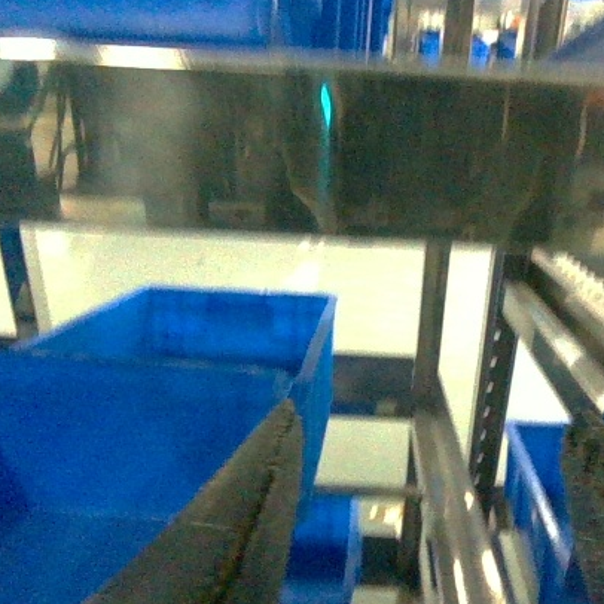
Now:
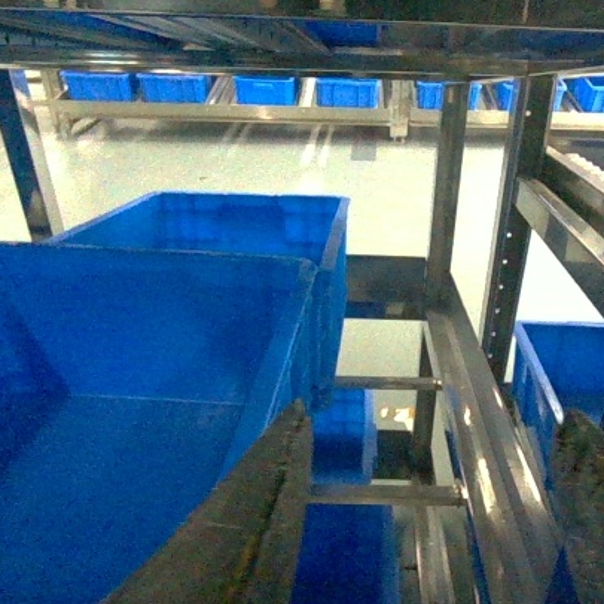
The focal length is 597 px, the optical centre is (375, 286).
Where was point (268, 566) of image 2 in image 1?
on the gripper
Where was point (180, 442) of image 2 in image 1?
hidden
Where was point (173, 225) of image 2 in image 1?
[160, 319]
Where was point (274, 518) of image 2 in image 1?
on the gripper
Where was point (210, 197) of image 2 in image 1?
[198, 292]
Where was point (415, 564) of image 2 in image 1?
out of view
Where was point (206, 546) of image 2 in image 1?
on the gripper
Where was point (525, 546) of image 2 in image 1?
out of view
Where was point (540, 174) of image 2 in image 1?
[526, 278]
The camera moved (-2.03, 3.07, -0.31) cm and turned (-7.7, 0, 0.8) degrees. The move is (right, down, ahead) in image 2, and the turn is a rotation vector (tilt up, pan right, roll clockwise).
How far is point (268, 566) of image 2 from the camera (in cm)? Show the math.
Match in image 1: it moves with the camera, so can't triangulate
Depth ~ 7.8 cm
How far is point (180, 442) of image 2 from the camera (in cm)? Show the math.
Match in image 1: hidden, so can't triangulate
Depth ~ 55.1 cm
